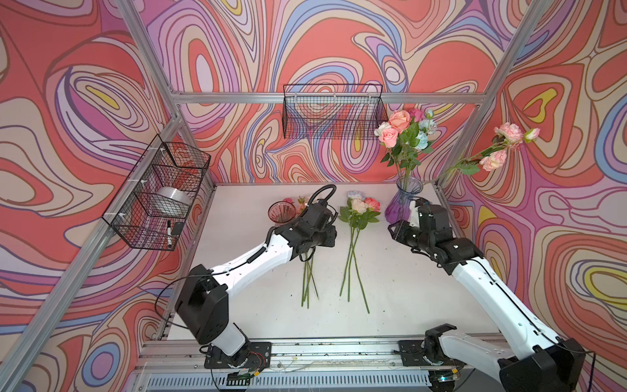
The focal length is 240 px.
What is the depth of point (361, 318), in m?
0.83
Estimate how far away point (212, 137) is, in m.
1.06
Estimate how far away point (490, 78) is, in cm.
88.3
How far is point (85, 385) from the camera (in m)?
0.57
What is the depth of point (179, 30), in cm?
76.1
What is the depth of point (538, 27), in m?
0.73
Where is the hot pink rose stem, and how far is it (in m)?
(417, 115), 0.881 m
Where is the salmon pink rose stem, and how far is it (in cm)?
(399, 120), 77.9 cm
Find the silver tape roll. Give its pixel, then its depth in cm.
(168, 195), 74.9 cm
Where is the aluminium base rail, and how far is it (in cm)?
(370, 364), 73.8 cm
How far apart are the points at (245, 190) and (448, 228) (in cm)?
98.4
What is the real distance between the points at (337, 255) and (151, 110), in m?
0.86
